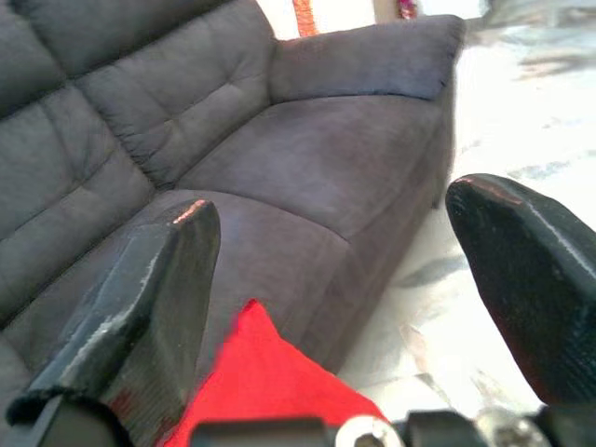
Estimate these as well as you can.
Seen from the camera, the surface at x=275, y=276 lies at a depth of 61.7 centimeters.
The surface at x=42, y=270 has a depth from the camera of 79.5 centimeters.
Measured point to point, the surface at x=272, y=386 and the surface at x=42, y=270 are 61.9 centimeters apart.
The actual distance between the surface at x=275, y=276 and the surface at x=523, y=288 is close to 55.8 centimeters.
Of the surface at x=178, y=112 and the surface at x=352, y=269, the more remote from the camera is the surface at x=178, y=112.
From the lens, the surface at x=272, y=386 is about 45.6 centimeters away.
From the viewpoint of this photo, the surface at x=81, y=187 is 85.0 centimeters away.
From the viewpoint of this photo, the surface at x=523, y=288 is 7.1 centimeters away.
